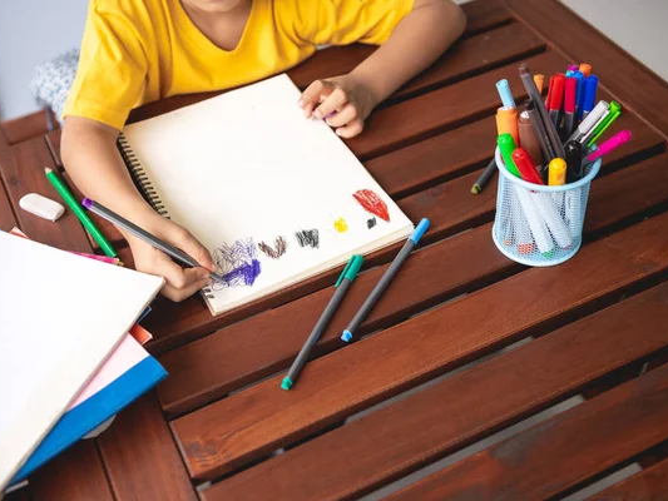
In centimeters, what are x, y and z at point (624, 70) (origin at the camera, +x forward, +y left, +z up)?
(96, -35, 22)

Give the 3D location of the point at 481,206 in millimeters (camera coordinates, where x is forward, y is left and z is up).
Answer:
(809, -152, 46)

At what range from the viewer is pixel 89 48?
0.91 meters

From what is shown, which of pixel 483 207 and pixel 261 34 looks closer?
pixel 483 207

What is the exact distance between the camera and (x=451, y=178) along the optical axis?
85cm

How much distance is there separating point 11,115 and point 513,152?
1.50 metres

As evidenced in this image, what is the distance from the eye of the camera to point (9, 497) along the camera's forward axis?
62 cm

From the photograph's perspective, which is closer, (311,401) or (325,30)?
(311,401)

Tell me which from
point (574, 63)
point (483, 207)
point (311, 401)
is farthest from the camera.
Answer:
point (574, 63)

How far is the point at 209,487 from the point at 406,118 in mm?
504

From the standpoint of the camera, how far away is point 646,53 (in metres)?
1.72

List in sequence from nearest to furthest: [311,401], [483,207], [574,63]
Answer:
[311,401]
[483,207]
[574,63]

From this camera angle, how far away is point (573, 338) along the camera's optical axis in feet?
2.23

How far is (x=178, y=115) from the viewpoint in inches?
37.1

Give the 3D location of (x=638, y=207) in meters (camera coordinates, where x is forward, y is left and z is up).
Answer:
(0.79, -0.31, 0.04)

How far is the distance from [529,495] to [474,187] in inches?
13.5

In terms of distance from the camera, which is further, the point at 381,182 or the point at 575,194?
the point at 381,182

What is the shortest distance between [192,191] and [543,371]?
0.41m

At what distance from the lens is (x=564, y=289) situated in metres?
0.72

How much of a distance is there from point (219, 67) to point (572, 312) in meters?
0.55

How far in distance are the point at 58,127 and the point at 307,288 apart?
49cm

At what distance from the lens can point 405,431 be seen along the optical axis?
2.05 feet

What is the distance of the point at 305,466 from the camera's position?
2.00 ft
